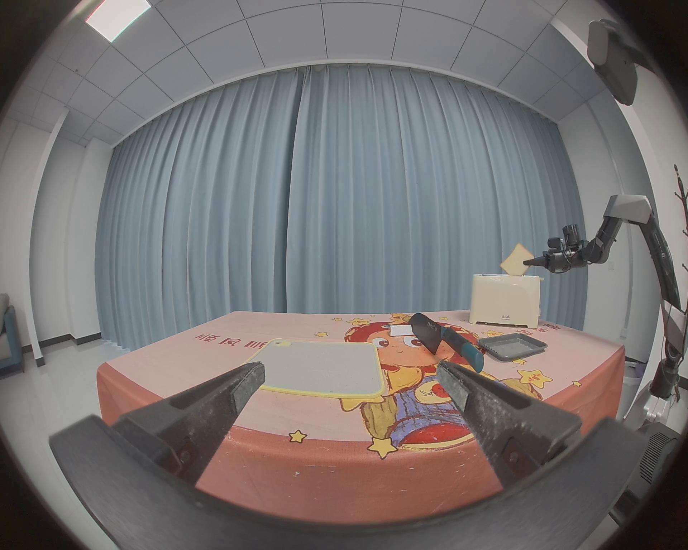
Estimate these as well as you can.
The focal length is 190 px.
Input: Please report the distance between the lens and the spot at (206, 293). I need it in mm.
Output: Approximately 1145 millimetres
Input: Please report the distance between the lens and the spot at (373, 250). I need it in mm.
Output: Approximately 1161 millimetres
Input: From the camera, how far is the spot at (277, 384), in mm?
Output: Approximately 253 millimetres
